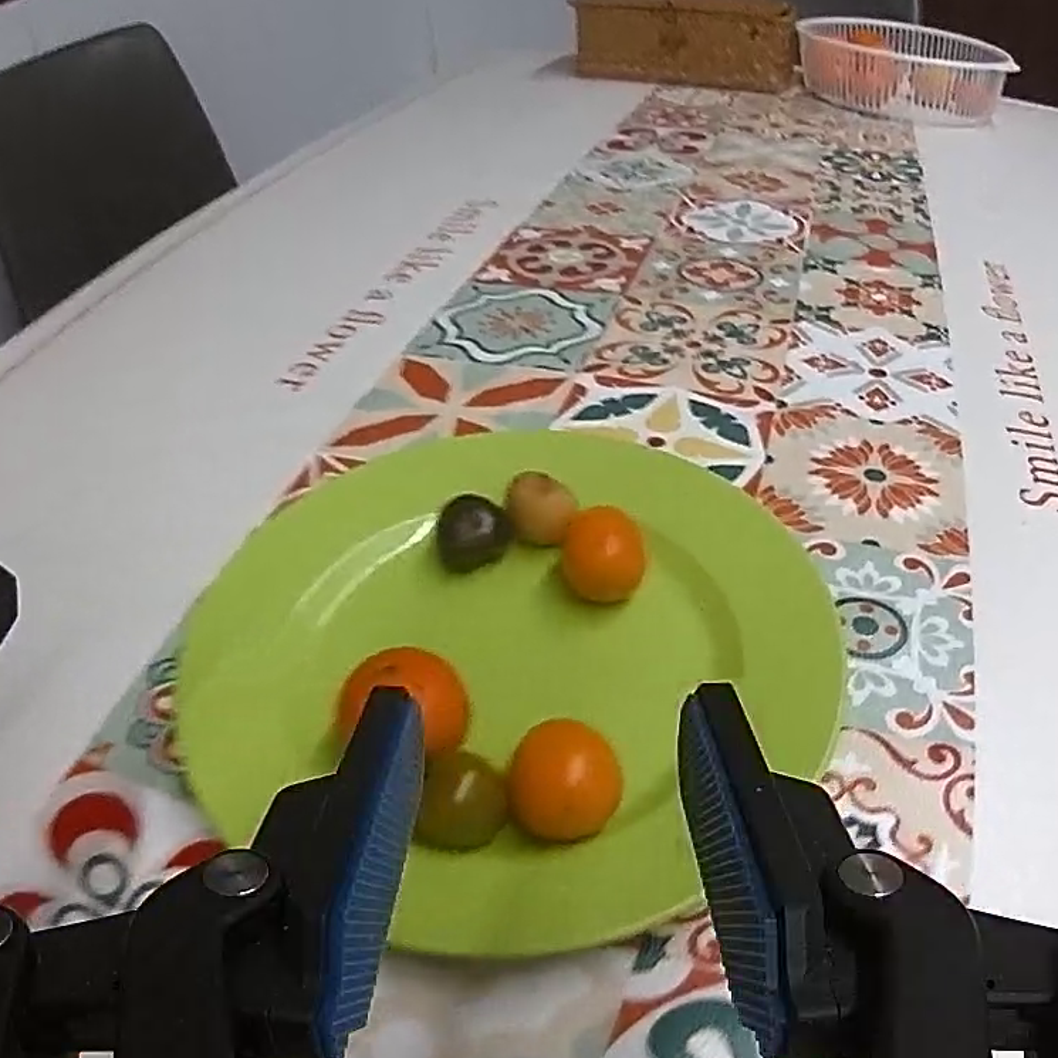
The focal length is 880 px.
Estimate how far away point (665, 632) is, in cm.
29.6
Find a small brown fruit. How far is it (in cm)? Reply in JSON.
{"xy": [541, 504], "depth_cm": 31.9}
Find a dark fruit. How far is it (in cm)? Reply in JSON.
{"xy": [470, 533], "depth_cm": 31.5}
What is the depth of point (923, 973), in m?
0.063
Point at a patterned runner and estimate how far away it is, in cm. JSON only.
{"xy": [764, 263], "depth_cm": 53.7}
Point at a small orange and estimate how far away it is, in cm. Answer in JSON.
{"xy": [605, 551], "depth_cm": 29.6}
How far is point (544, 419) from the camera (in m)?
0.409
